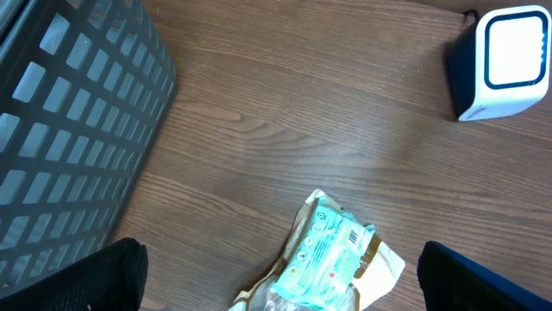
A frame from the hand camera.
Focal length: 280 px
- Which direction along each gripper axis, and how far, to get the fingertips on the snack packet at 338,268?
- 7.3 cm right / 19.3 cm down / 16.9 cm forward
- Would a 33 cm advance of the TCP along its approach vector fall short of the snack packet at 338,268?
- no
